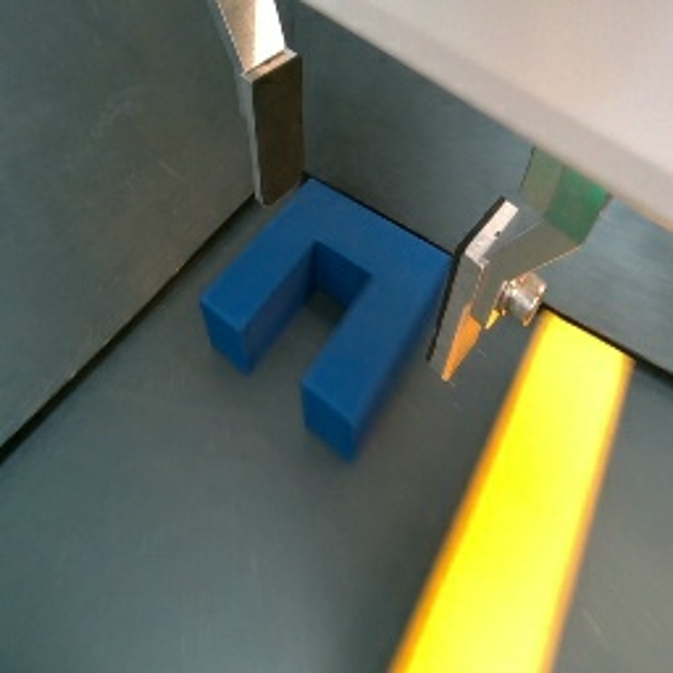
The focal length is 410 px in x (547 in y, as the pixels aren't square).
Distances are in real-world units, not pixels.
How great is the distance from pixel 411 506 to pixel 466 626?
0.197 ft

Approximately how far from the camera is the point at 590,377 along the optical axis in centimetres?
18.3

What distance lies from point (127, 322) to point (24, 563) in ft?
0.339

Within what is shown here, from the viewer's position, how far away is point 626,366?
0.232 metres

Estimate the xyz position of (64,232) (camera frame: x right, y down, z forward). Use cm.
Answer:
(-14.4, -4.4, 22.3)

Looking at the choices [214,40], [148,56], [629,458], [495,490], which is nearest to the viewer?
[495,490]

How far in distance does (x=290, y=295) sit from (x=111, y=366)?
0.351ft

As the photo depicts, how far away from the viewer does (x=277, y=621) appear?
0.561 ft

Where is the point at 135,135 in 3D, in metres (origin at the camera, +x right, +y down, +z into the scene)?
(-0.117, -0.093, 0.247)

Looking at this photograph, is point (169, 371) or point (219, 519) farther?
point (169, 371)

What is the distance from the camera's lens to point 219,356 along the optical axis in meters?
0.237

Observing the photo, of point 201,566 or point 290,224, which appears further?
point 290,224

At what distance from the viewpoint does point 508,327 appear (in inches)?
9.68

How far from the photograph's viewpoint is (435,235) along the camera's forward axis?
270 mm

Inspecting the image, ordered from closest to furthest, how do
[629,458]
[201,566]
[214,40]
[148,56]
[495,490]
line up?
[495,490] → [201,566] → [629,458] → [148,56] → [214,40]

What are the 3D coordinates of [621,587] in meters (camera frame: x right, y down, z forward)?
(0.127, 0.080, 0.176)

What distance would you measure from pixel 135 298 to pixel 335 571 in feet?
0.539

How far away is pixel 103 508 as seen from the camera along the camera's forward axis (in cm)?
19.5

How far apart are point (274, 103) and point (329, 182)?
6.36 inches

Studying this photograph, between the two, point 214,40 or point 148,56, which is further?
point 214,40

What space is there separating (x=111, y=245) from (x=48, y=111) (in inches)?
2.36

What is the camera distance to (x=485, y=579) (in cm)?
14.3

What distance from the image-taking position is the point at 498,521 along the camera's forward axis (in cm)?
15.3
